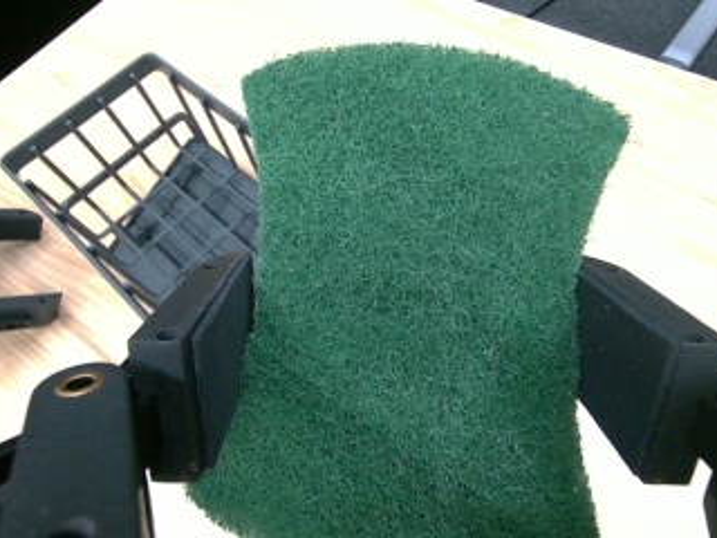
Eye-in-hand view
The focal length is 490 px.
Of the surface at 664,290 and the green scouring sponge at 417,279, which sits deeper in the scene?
the surface at 664,290
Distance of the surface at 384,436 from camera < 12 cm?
yes
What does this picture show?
A black gripper is holding a green scouring pad above a light wooden table, with a dark wire-style basket behind it.
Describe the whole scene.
A rough green scouring pad is held between two black gripper jaws and fills the middle of the view. Behind it to the left, a dark open-grid basket sits on a light wooden surface, with two black prongs poking in at the left edge. Dark areas are visible beyond the table in the top corners, with a pale strip at the top right.
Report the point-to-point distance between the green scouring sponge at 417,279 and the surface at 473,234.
1.3 cm
